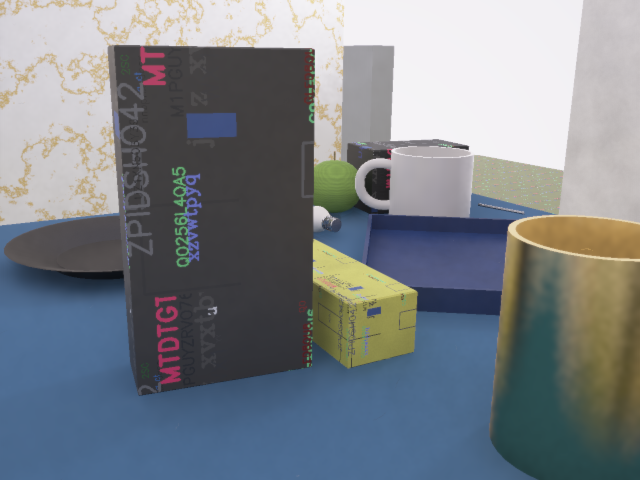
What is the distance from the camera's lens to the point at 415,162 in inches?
25.09

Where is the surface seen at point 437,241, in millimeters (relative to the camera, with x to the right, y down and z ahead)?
(110, 1, 610)

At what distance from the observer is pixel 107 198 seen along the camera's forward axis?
932 millimetres

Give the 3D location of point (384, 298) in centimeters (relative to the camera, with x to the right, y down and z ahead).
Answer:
(3.6, 3.3, 36.5)

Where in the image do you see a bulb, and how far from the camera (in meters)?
(324, 221), 0.626 meters

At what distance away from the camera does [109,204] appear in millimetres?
936

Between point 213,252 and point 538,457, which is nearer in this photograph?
point 538,457

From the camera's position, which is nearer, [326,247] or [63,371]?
[63,371]

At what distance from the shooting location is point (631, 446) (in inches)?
10.19

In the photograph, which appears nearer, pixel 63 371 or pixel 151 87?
pixel 151 87

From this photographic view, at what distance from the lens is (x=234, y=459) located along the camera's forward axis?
282 millimetres

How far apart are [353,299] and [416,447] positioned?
9.4 cm

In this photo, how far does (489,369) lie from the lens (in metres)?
0.367

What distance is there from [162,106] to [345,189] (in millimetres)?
410

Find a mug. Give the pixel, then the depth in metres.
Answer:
(569,349), 0.252 metres

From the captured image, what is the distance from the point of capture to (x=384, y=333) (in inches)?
14.63

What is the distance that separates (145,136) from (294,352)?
141mm

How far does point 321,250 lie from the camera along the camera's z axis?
451 millimetres

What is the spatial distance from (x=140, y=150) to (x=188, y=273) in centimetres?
6.5
